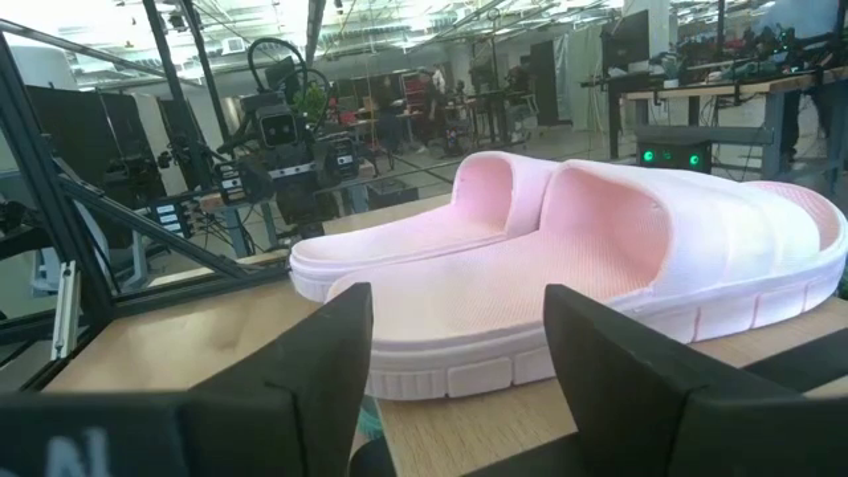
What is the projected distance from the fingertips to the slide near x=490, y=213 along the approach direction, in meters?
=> 0.154 meters from the fingertips.
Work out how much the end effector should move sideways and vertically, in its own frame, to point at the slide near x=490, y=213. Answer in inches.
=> It's 1.2 inches to the right and 0.9 inches down in the gripper's frame.
